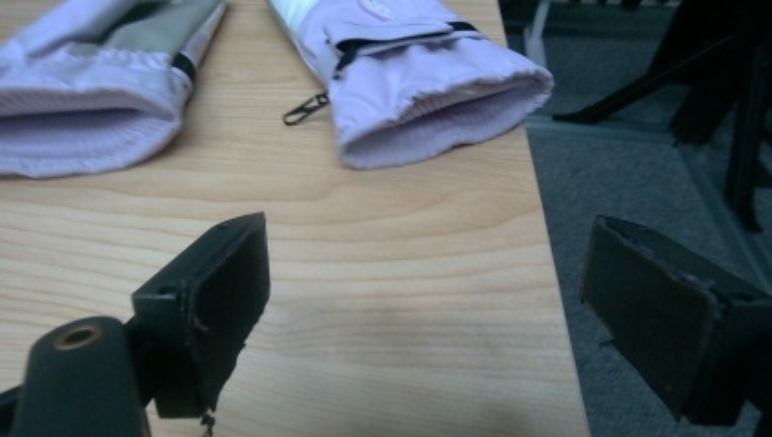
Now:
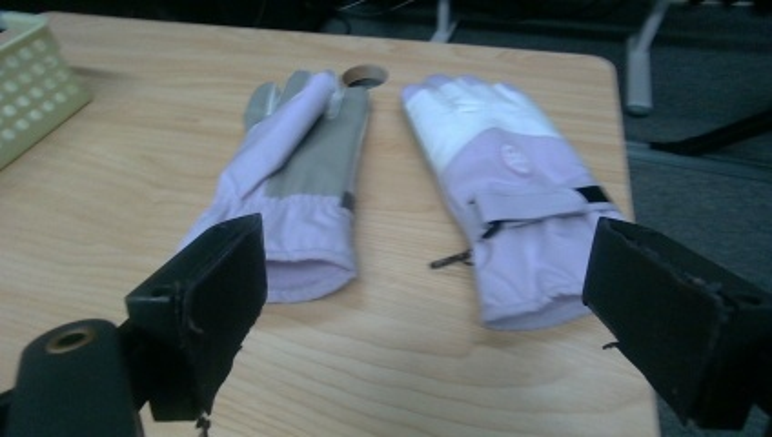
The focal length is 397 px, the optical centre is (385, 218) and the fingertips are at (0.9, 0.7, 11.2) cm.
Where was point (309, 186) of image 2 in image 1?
[127, 43]
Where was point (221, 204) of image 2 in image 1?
out of view
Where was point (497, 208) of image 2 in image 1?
[350, 32]
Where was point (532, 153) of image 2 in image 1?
[397, 4]
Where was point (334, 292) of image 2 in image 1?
[156, 152]
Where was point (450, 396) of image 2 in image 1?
[299, 237]
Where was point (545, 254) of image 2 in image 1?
[409, 74]
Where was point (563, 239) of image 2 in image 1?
[427, 55]
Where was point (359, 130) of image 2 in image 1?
[209, 13]
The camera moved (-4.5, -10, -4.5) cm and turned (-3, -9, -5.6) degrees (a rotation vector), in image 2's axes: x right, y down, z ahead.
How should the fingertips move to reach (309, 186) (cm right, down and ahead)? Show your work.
Match in image 1: (127, 43)
Lens distortion: small
Without the rotation = (127, 43) rotated by (3, 9, 5.6) degrees = (221, 13)
Shift in y = 13 - 186 = -173 px
Pixels from centre = 13 - 218 = -205 px
Depth = (focal length * move down - pixels from centre * move ahead) / shift = (397 * (-10) - (-205) * (-4.5)) / (-173) = (-3970 - 922.5) / (-173) = -4892.5 / (-173) = 28.3 cm
Right of the camera = (x - centre x) * depth / focal length = (309 - 385) * 28.3 / 397 = -5.4 cm
Down from the camera = (y - centre y) * depth / focal length = (186 - 218) * 28.3 / 397 = -2.3 cm
Offset = (right, down, depth) - fingertips = (-5.4, -2.3, 28.3) - (0.9, 0.7, 11.2) = (-6.3, -3.0, 17.1) cm
Between the fingers? no
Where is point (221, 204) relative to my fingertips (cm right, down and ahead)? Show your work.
Match in image 1: out of view, so can't triangulate
Depth ~ 27.4 cm
Right of the camera = (x - centre x) * depth / focal length = (221 - 385) * 27.4 / 397 = -11.3 cm
Down from the camera = (y - centre y) * depth / focal length = (204 - 218) * 27.4 / 397 = -1.0 cm
Offset = (right, down, depth) - fingertips = (-11.3, -1.0, 27.4) - (0.9, 0.7, 11.2) = (-12.2, -1.7, 16.2) cm
Between the fingers? no
